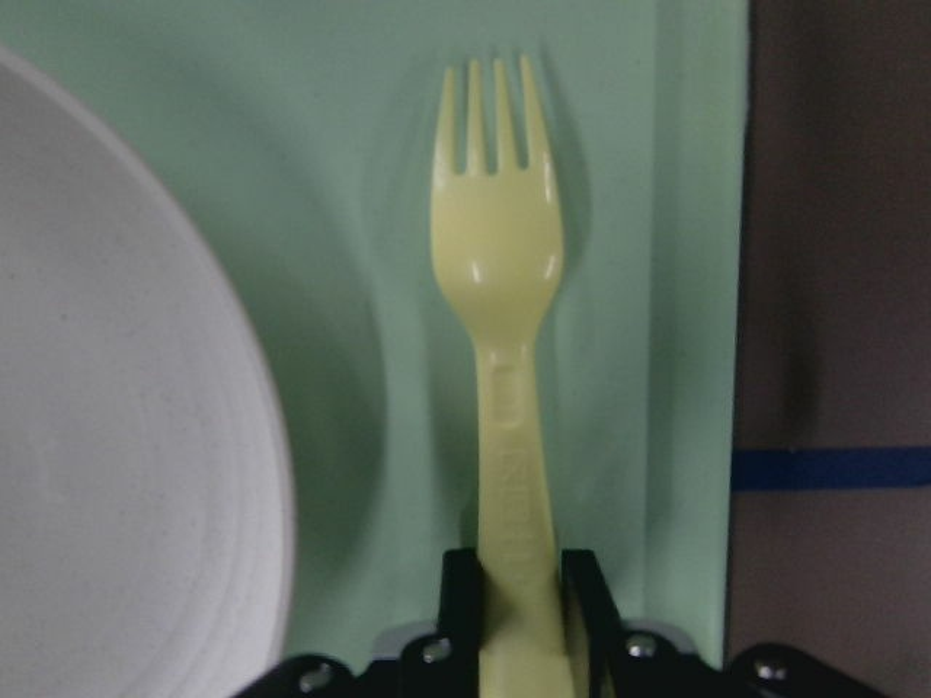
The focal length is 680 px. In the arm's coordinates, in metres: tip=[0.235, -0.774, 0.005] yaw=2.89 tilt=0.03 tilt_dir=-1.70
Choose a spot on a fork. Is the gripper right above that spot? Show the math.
Fork: at (496, 221)
Where the gripper would land: (518, 594)
Error right in the image ≈ -0.003 m
Error up in the image ≈ 0.086 m
Image right, in the arm's axes = (cos(yaw), sin(yaw)) = (cos(2.89), sin(2.89)) = (-0.969, 0.249)
Image up, in the arm's axes = (-sin(yaw), cos(yaw)) = (-0.249, -0.969)
Move = error right × image right + error up × image up = -0.003 × (-0.969, 0.249) + 0.086 × (-0.249, -0.969) = (-0.019, -0.084) m
Target = tip + move = (0.235, -0.774) + (-0.019, -0.084) = (0.216, -0.858) m
Length of the move = √((-0.019)² + (-0.084)²) = 0.086 m
Lined up (within 0.02 m)? 0.086 ≥ 0.02, so no
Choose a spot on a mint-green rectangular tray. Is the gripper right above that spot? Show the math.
Mint-green rectangular tray: at (282, 115)
Where the gripper would land: (518, 594)
Error right in the image ≈ -0.048 m
Error up in the image ≈ 0.110 m
Image right, in the arm's axes = (cos(yaw), sin(yaw)) = (cos(2.89), sin(2.89)) = (-0.969, 0.249)
Image up, in the arm's axes = (-sin(yaw), cos(yaw)) = (-0.249, -0.969)
Move = error right × image right + error up × image up = -0.048 × (-0.969, 0.249) + 0.110 × (-0.249, -0.969) = (0.019, -0.119) m
Target = tip + move = (0.235, -0.774) + (0.019, -0.119) = (0.254, -0.893) m
Length of the move = √(0.019² + (-0.119)²) = 0.121 m
Lined up (within 0.02 m)? 0.121 ≥ 0.02, so no
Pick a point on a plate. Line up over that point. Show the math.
Plate: at (147, 480)
Where the gripper would land: (518, 594)
Error right in the image ≈ -0.081 m
Error up in the image ≈ 0.032 m
Image right, in the arm's axes = (cos(yaw), sin(yaw)) = (cos(2.89), sin(2.89)) = (-0.969, 0.249)
Image up, in the arm's axes = (-sin(yaw), cos(yaw)) = (-0.249, -0.969)
Move = error right × image right + error up × image up = -0.081 × (-0.969, 0.249) + 0.032 × (-0.249, -0.969) = (0.071, -0.051) m
Target = tip + move = (0.235, -0.774) + (0.071, -0.051) = (0.306, -0.825) m
Length of the move = √(0.071² + (-0.051)²) = 0.087 m
Lined up before moving (within 0.02 m)? 0.087 ≥ 0.02, so no
